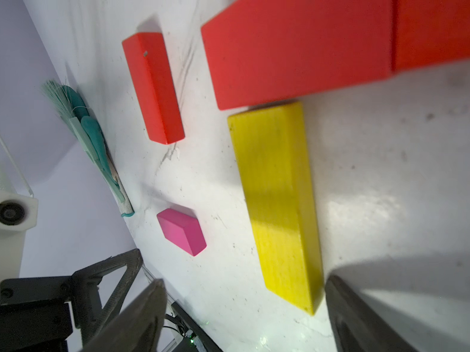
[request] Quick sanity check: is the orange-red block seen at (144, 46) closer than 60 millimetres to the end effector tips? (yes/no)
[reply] No
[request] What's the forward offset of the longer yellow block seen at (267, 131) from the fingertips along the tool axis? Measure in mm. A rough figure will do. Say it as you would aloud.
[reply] Nine millimetres
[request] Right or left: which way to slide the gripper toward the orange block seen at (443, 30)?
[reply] Right
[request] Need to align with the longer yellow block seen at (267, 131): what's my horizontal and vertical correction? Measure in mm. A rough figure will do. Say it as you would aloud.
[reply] Right: seven millimetres, up: sixty-eight millimetres
